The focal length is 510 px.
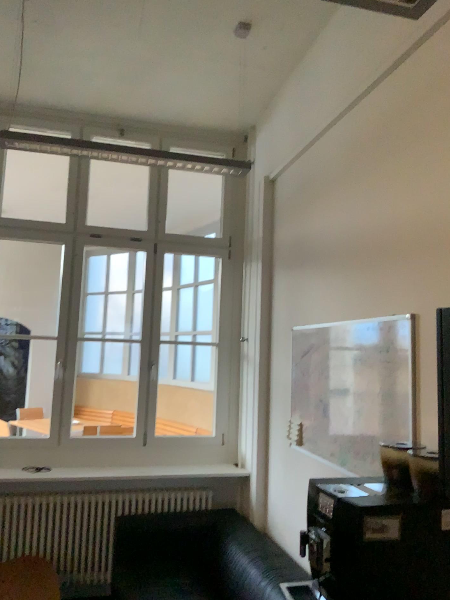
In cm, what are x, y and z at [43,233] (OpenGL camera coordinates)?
(-137, 50, -384)

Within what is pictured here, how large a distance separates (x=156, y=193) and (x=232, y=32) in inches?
56.3

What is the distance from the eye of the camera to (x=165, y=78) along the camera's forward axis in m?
3.32

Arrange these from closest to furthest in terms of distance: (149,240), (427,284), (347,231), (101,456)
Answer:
(427,284), (347,231), (101,456), (149,240)

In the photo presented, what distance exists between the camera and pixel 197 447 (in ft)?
13.2

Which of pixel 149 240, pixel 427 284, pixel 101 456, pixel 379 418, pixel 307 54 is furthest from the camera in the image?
pixel 149 240

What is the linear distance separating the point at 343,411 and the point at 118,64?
2.47m

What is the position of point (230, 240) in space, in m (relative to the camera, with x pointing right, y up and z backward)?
(0.05, 0.48, -4.17)

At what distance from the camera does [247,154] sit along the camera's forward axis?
13.7 ft

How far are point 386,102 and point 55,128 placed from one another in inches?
108

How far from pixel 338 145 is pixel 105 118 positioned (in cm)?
208

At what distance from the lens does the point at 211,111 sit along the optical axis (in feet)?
12.4

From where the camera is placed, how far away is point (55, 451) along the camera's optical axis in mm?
3641

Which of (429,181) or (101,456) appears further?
(101,456)

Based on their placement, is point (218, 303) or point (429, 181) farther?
point (218, 303)

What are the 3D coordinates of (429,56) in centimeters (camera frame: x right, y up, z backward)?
(76, 91, -190)

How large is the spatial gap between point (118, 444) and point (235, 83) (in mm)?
2690

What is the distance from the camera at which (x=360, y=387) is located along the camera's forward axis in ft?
7.30

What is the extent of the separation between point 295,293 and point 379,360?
3.31ft

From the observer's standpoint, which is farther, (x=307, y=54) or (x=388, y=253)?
(x=307, y=54)

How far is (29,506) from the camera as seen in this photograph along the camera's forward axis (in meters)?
3.49

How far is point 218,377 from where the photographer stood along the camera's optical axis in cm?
418

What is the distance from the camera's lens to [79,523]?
3585 mm
